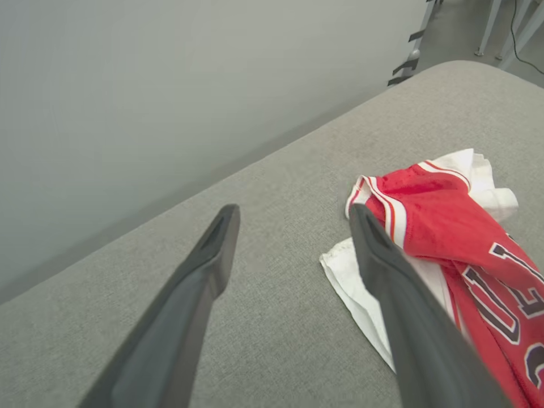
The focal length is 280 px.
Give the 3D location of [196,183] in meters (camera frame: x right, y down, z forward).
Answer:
(-0.164, -0.044, 0.604)

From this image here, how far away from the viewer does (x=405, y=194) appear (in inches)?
11.10

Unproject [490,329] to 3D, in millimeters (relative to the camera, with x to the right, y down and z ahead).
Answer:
(172, 99, 208)

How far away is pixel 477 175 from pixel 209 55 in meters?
0.408

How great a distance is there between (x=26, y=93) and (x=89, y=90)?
2.70 inches

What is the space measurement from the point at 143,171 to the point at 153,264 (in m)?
0.276

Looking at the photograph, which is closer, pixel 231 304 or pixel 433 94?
pixel 231 304

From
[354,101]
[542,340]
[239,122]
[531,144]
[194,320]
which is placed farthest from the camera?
[354,101]

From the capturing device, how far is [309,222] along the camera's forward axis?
299mm

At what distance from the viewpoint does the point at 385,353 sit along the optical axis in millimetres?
217

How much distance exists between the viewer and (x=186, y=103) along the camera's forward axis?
46.3 cm

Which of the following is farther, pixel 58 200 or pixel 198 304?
pixel 58 200

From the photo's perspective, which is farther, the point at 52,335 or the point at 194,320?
the point at 52,335

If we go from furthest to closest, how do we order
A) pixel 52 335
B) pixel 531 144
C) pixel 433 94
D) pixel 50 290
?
1. pixel 433 94
2. pixel 531 144
3. pixel 50 290
4. pixel 52 335

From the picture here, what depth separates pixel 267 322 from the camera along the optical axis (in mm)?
240

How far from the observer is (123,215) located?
552 mm

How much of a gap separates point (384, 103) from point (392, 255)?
43.0 cm

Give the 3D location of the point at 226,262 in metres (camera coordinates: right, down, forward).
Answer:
(-0.014, 0.018, 0.088)

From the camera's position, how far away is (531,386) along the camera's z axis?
0.186 meters

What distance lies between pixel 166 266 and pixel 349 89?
0.616 meters

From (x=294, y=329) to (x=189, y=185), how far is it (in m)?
0.435

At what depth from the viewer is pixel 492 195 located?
26.9 centimetres

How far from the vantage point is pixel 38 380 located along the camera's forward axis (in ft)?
0.754
